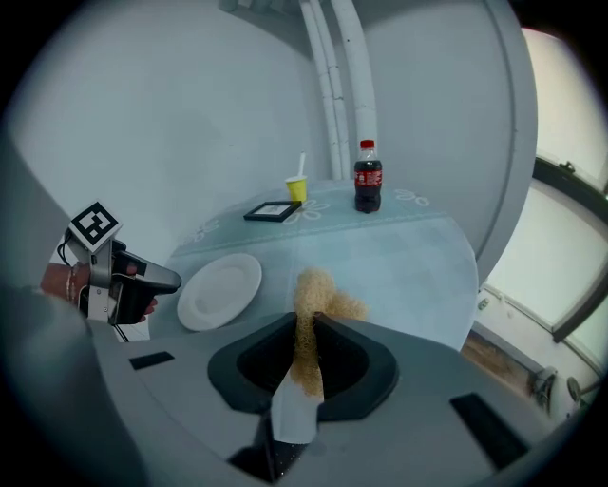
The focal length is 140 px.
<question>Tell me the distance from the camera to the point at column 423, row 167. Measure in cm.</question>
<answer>49</answer>
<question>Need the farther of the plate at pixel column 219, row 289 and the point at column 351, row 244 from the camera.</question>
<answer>point at column 351, row 244</answer>
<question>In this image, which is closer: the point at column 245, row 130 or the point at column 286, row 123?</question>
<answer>point at column 245, row 130</answer>
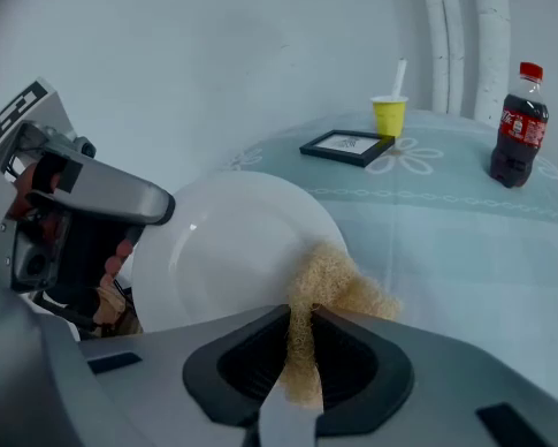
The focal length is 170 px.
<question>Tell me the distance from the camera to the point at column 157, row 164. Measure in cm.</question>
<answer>68</answer>
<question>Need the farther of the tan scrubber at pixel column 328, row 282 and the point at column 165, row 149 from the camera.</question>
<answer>point at column 165, row 149</answer>
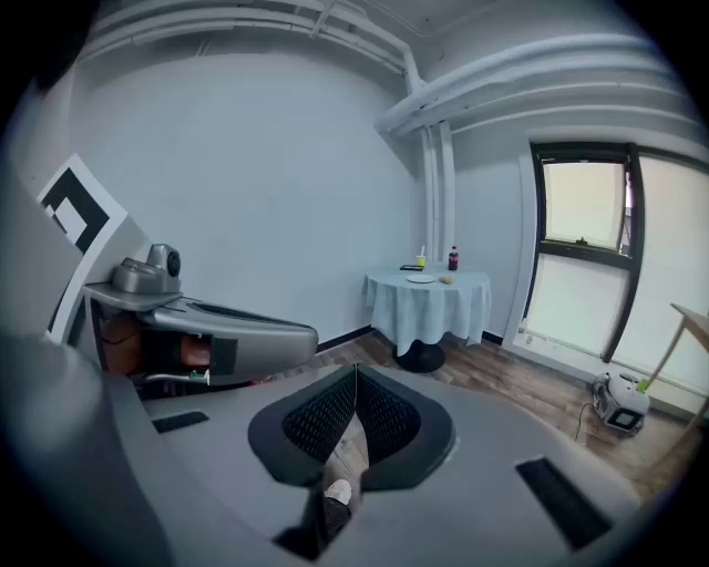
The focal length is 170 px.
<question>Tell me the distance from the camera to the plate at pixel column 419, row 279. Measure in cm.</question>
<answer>86</answer>
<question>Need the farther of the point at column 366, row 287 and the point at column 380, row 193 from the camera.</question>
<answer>point at column 380, row 193</answer>
